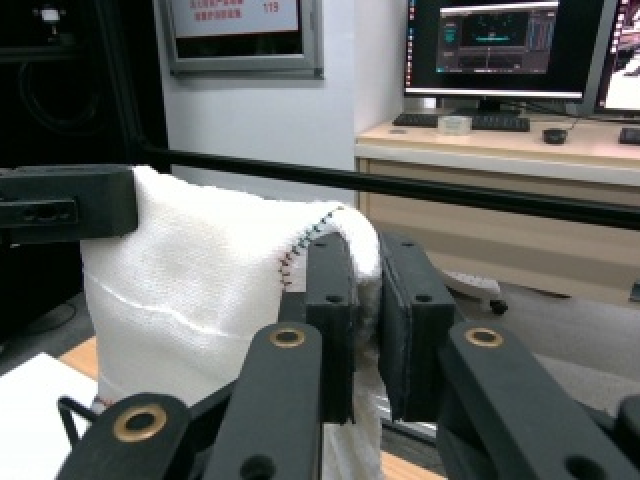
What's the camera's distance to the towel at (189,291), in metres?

0.151 metres

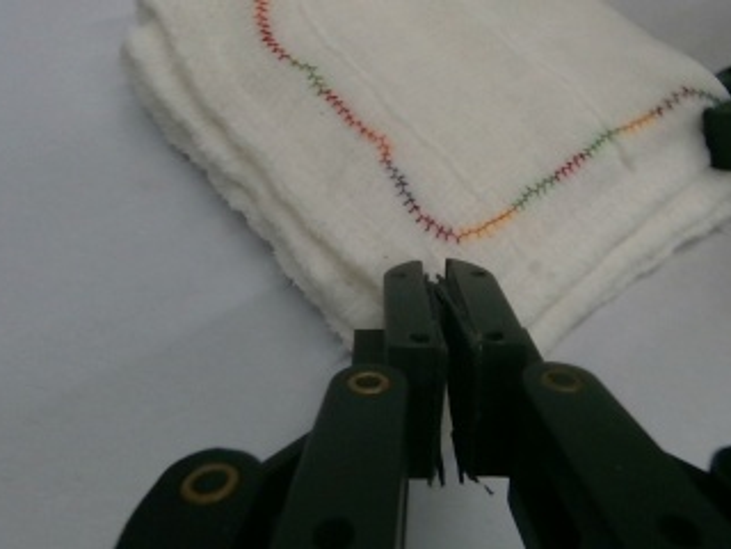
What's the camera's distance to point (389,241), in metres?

0.110 metres

